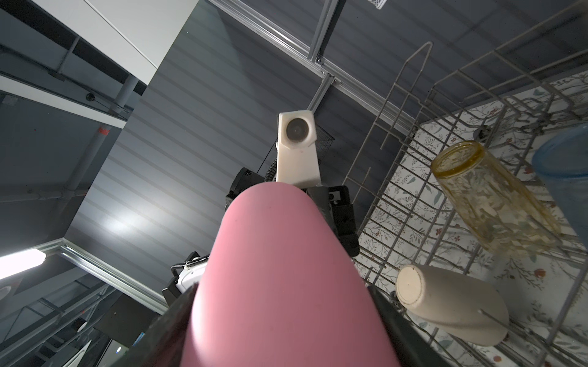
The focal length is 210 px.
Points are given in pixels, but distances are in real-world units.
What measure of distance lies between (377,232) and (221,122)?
64.9 centimetres

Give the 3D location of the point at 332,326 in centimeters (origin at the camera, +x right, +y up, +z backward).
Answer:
(1.5, -4.3, -6.5)

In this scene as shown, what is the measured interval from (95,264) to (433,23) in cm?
120.1

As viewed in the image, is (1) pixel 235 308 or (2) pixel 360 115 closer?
(1) pixel 235 308

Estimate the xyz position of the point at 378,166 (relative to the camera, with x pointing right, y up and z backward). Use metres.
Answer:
(0.371, 0.049, -0.816)

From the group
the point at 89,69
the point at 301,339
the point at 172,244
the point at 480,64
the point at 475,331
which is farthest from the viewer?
the point at 89,69

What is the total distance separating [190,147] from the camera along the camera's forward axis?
762 millimetres

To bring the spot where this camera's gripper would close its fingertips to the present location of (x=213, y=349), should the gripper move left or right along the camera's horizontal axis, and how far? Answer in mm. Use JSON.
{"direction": "left", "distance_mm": 22}

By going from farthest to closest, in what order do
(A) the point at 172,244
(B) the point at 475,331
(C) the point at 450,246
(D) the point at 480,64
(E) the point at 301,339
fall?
(A) the point at 172,244 → (D) the point at 480,64 → (C) the point at 450,246 → (B) the point at 475,331 → (E) the point at 301,339

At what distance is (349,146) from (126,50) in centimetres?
203.5

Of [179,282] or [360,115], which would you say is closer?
[179,282]

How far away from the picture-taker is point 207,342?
0.064 meters

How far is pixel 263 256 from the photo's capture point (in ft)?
0.268

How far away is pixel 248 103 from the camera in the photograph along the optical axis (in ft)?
2.538

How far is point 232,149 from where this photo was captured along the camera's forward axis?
2.537 ft

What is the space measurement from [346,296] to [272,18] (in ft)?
2.868

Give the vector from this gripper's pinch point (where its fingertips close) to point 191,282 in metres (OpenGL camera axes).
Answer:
(-0.167, -0.119, -0.270)

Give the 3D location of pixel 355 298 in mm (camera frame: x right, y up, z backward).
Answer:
(26, -40, -75)

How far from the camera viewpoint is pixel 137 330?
2.515ft

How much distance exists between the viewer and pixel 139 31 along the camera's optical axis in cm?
161.7

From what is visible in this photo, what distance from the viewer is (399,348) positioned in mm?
68

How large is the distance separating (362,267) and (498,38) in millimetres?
587

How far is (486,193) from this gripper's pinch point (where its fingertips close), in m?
0.291

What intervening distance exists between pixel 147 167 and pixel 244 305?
845mm

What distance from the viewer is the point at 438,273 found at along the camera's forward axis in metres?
0.264

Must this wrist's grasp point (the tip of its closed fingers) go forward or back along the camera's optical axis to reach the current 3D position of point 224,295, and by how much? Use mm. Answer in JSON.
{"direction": "back", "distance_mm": 22}

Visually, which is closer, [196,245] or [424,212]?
[424,212]
